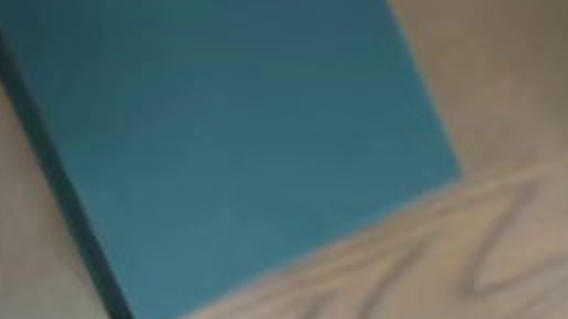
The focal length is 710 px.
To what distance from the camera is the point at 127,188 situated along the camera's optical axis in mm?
349

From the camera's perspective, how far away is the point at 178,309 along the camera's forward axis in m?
0.346

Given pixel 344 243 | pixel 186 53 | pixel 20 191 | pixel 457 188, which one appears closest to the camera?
pixel 186 53

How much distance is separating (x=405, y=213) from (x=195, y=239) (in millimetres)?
185

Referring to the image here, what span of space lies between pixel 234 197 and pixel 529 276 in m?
0.266

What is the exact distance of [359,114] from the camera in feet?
1.307

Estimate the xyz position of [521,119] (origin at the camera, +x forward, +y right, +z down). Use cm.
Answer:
(54.1, 18.7, -3.2)

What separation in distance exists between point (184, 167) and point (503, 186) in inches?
10.56

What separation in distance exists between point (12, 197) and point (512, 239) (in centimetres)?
33.4

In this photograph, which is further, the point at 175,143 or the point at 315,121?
the point at 315,121

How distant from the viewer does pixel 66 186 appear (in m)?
0.357

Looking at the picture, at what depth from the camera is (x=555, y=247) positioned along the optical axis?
528 millimetres

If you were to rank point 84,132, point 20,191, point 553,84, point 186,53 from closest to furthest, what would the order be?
point 84,132
point 186,53
point 20,191
point 553,84

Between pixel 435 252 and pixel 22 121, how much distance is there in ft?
0.891

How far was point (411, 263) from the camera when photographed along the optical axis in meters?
0.483

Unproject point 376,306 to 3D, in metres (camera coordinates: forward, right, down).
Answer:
(0.469, 0.062, 0.098)

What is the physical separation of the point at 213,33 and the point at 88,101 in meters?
0.071

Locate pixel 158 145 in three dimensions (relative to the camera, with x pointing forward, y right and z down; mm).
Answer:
(358, -58, -7)

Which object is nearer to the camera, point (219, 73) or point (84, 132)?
point (84, 132)

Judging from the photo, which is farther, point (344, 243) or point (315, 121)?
point (344, 243)

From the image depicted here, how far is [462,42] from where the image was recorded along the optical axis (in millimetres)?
536

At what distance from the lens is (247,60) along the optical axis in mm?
382

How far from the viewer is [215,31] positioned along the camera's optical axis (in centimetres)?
37.9
